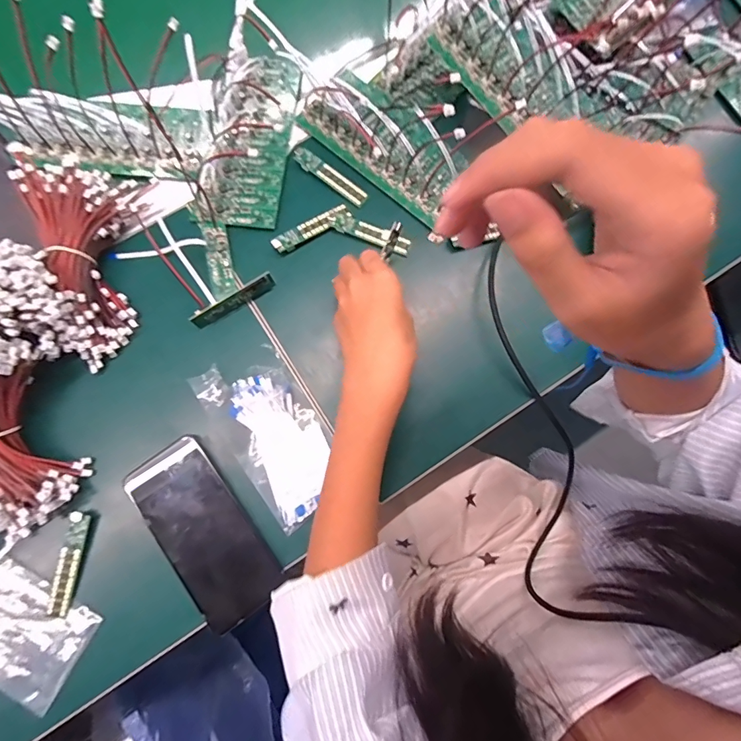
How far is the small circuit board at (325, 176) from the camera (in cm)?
42.9
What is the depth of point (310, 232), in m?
0.41
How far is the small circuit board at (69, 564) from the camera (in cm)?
35.6
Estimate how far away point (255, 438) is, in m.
0.36
